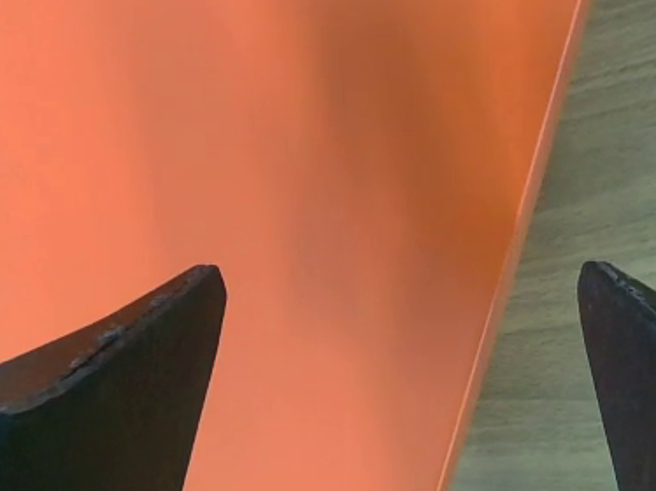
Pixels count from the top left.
<question>Robot self-check: advance 0.05 meters in gripper direction; still short of the box at (278, 35)? Reply YES or NO.</question>
<answer>YES.</answer>
<question>Does the ray from the fingers go within 0.022 meters of the box at (278, 35)? Reply YES or NO.</question>
<answer>NO.</answer>
